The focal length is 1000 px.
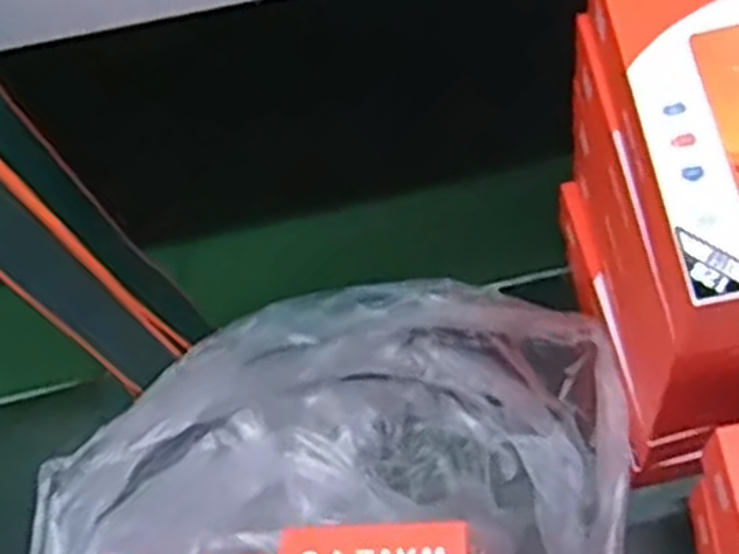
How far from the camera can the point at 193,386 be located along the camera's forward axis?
612 mm

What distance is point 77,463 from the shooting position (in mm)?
608

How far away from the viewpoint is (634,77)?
40.7 centimetres

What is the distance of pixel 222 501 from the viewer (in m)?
0.638

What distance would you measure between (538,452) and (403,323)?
150mm

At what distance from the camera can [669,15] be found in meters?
0.417

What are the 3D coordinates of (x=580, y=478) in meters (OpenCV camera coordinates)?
(0.140, 0.131, 0.642)

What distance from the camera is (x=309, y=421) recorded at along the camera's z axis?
67.4 cm

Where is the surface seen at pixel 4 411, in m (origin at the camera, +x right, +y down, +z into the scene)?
(-0.251, 0.094, 0.767)

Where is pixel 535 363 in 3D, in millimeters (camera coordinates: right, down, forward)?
(107, 55, 627)

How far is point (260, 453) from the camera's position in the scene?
0.653 metres

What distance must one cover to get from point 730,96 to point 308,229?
0.432 metres

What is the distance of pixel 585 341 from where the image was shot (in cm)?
61.9

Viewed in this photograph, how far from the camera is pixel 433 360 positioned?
2.087 feet
